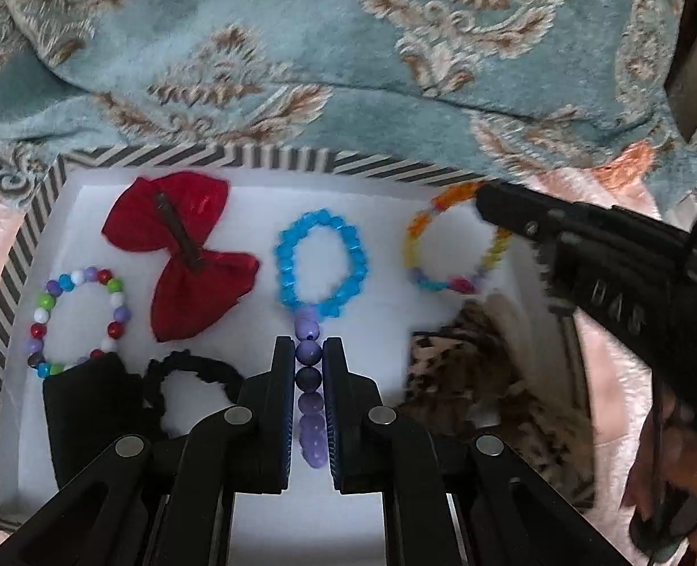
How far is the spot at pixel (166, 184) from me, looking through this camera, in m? 0.180 metres.
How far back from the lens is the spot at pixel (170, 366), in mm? 152 millimetres.
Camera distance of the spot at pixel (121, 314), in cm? 15.7 centimetres.
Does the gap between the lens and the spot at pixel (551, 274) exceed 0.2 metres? Nope.
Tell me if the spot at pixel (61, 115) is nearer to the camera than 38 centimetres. Yep.
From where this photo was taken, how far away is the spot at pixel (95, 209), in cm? 18.1 centimetres.
